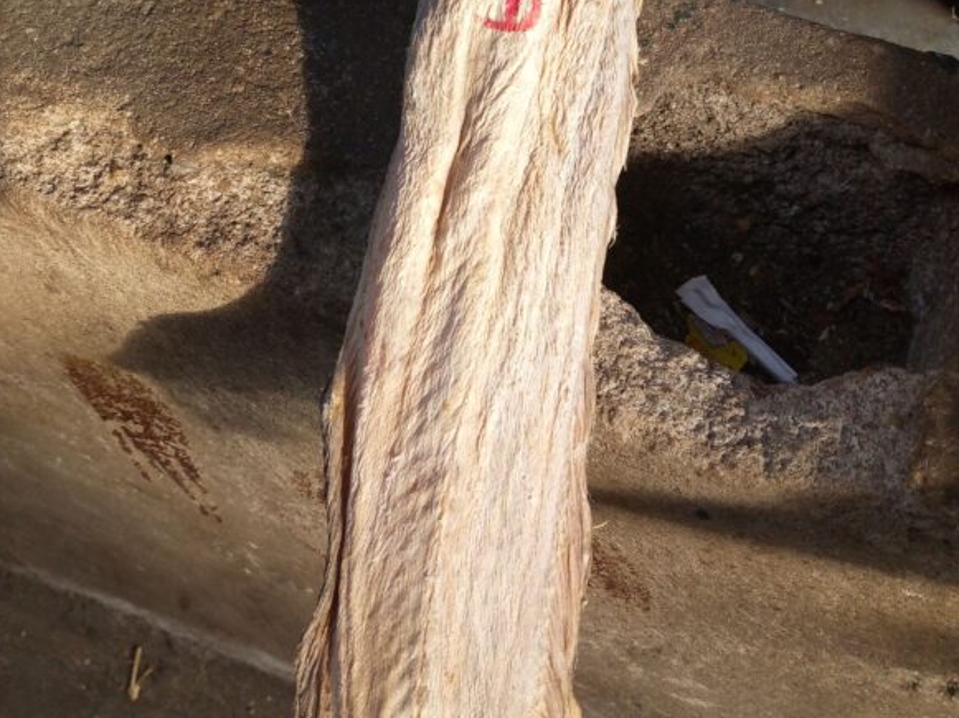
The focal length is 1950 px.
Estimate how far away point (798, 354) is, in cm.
128.6
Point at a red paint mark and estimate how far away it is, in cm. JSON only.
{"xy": [515, 5], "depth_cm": 103.7}
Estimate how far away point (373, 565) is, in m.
1.003
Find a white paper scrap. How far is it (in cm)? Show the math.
Position in the image: (733, 325)
Opposite edges: (685, 283), (794, 382)
Span in pixels = √((794 − 685)² + (382 − 283)²) = 147 px
Physical span ≈ 9.7 cm
Depth = focal length × physical span ÷ span in pixels = 1950 × 9.7 ÷ 147 = 128.7 cm
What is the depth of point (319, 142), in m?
1.165
